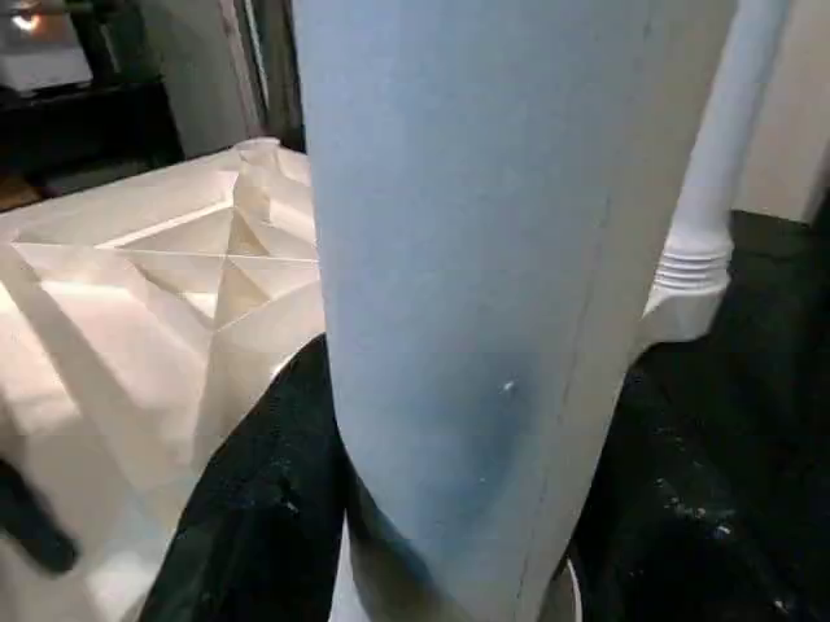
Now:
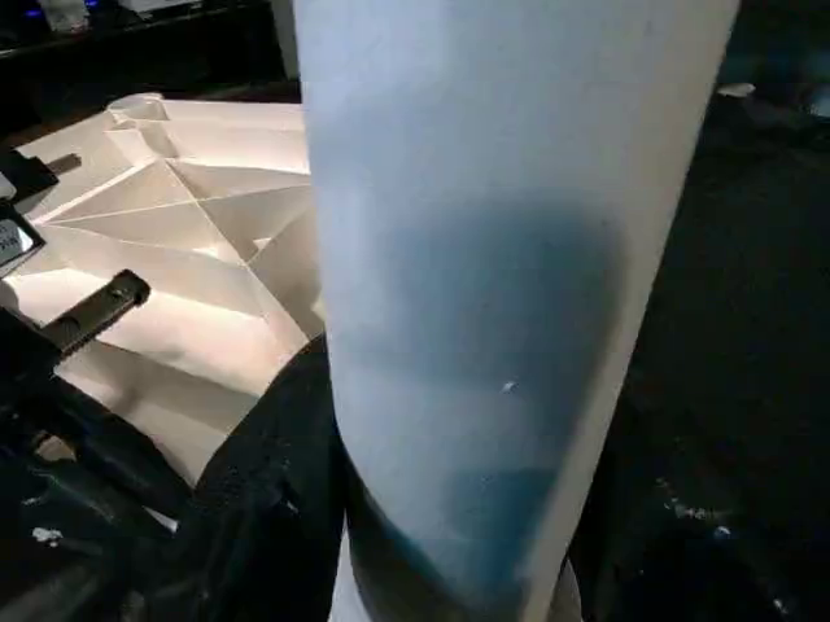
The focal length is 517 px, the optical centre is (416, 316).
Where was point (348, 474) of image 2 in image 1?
on the gripper
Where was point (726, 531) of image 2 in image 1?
on the gripper
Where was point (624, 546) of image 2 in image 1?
on the gripper
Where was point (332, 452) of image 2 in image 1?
on the gripper
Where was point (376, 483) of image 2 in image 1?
on the gripper
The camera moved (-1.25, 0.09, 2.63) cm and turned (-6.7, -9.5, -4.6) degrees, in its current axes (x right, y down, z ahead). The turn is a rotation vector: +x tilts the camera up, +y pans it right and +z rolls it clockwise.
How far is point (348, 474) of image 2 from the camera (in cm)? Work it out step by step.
In image 1: it moves with the camera, so can't triangulate
Estimated depth ≈ 7.3 cm
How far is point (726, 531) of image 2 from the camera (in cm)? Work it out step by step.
In image 1: it moves with the camera, so can't triangulate
Estimated depth ≈ 5.5 cm
